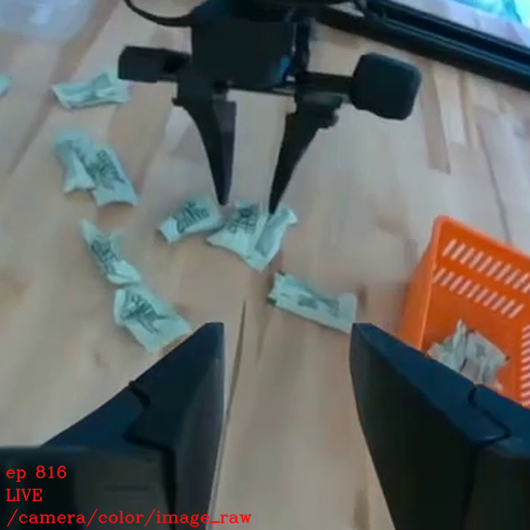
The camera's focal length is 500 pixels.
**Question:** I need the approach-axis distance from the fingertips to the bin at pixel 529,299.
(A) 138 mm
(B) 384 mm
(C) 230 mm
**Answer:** C

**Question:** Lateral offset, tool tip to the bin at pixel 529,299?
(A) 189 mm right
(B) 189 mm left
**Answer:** A

